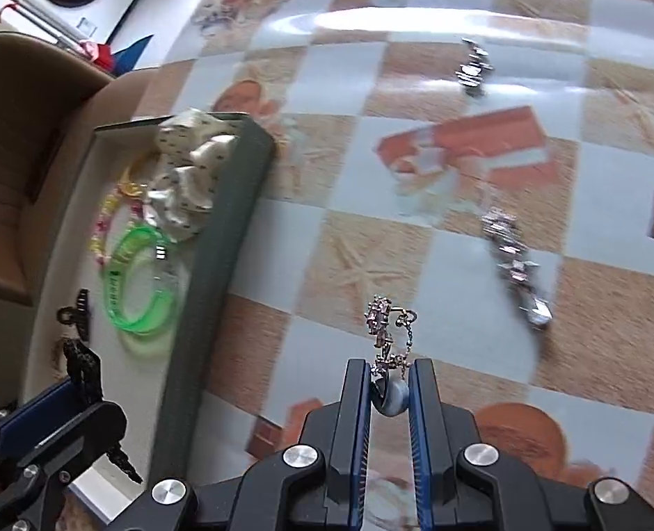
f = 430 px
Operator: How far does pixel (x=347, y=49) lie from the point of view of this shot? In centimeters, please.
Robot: 28.0 cm, roughly.
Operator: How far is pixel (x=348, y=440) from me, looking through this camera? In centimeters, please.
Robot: I'd say 8.6 cm.
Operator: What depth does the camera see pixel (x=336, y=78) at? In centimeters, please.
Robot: The depth is 27.6 cm.
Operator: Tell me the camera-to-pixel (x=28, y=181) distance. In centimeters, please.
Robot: Maybe 81.1 cm.
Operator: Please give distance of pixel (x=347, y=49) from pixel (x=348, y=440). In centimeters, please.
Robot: I get 27.3 cm.
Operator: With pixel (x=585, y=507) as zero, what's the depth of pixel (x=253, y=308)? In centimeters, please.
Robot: 19.9 cm behind.
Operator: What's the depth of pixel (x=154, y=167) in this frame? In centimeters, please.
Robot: 33.3 cm.
